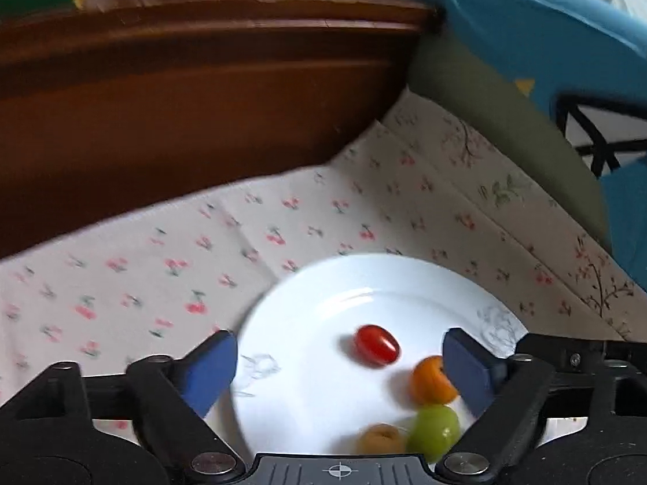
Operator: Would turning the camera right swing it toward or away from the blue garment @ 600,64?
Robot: Toward
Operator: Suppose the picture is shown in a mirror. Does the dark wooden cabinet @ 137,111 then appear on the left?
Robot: No
